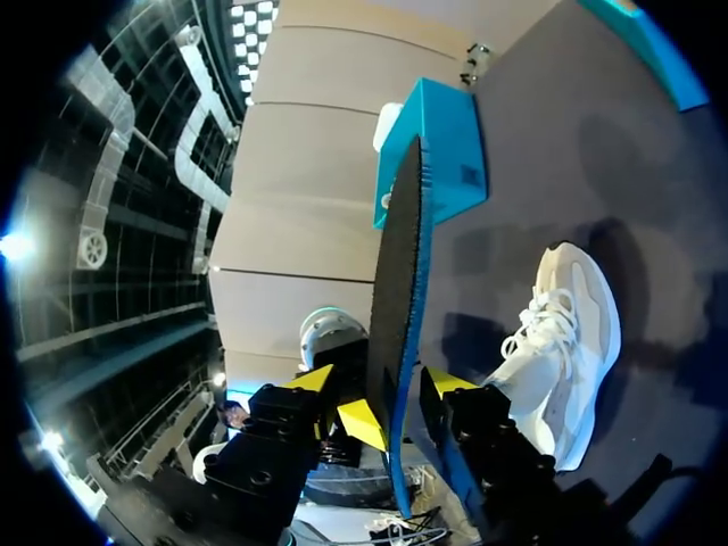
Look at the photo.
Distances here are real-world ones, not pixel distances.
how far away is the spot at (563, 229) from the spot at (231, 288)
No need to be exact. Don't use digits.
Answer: One hundred eighty-two centimetres
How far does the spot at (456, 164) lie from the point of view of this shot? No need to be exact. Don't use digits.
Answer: Forty centimetres
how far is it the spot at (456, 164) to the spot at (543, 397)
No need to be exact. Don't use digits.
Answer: Forty centimetres
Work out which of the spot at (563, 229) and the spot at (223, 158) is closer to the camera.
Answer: The spot at (563, 229)
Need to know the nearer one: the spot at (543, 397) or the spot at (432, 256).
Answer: The spot at (543, 397)
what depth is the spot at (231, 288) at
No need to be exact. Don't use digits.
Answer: One hundred forty-nine centimetres
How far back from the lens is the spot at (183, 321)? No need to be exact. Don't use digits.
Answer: Four hundred fifty-three centimetres
